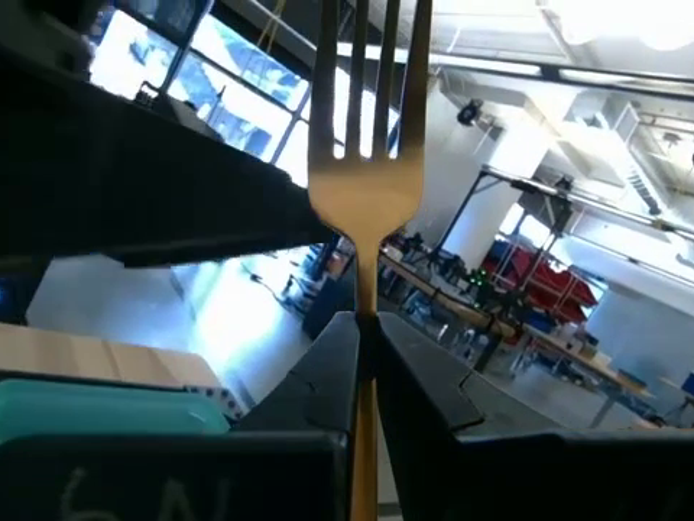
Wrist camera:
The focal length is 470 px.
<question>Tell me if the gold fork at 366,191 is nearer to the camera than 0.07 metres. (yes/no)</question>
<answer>no</answer>
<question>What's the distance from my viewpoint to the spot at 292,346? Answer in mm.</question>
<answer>I'd say 3495 millimetres.</answer>
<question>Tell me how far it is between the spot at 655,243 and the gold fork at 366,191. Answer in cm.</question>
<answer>I'd say 570 centimetres.</answer>
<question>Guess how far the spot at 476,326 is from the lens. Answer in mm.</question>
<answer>About 3294 millimetres.</answer>
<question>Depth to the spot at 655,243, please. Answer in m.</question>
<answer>I'd say 4.87 metres.</answer>
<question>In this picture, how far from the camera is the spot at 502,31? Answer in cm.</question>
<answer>Roughly 341 centimetres from the viewpoint.</answer>
